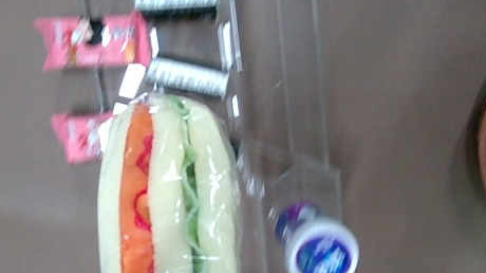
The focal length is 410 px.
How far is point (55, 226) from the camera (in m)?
0.557
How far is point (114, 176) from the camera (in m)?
0.143
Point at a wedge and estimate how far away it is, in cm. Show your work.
Position in the image: (166, 254)
Endpoints: (101, 269), (238, 269)
Size in the image = 238 - 101 = 137 px
Real size: about 4.5 cm
Depth = focal length * real size / size in the image = 410 * 4.5 / 137 = 13.5 cm
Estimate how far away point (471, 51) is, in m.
0.502
